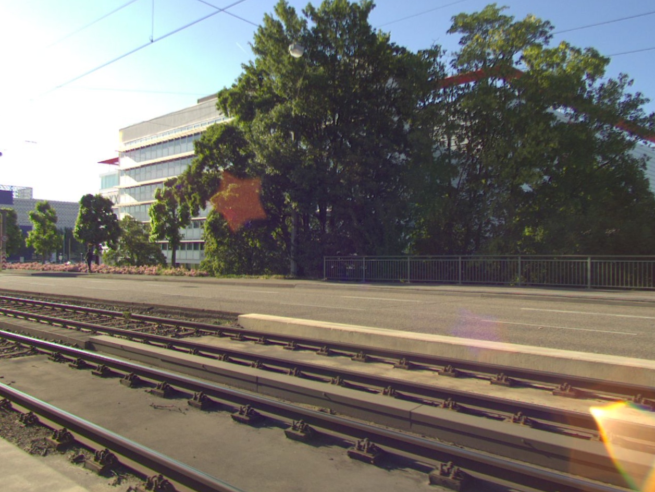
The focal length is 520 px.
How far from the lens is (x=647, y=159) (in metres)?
25.3

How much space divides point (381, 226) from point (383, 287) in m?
3.64

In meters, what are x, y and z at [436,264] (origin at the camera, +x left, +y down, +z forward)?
(-5.63, 0.93, 27.68)

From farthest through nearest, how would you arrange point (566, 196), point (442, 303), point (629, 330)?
point (566, 196) → point (442, 303) → point (629, 330)

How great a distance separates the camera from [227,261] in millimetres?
49526

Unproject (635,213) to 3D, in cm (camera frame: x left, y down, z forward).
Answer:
(-1362, -141, 2419)

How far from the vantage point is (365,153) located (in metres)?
27.1

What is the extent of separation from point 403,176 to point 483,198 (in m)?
4.36

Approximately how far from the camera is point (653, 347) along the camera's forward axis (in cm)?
878

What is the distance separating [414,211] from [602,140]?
9.60 meters

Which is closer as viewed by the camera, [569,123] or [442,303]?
[442,303]

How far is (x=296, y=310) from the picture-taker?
45.7 ft

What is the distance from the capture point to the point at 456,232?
95.6 ft

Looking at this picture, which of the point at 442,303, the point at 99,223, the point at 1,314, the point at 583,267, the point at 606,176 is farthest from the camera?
the point at 99,223

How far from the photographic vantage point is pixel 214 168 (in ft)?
98.0

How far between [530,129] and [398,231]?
7.65m

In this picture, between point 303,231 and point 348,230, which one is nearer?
point 348,230

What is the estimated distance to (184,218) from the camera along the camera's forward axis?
1419 inches

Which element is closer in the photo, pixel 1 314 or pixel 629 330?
pixel 629 330

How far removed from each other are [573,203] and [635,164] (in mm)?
3743

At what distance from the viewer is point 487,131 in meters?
26.4

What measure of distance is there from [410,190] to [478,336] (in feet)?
66.6

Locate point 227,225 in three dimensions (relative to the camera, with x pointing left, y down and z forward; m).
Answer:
(6.77, -1.34, 34.60)
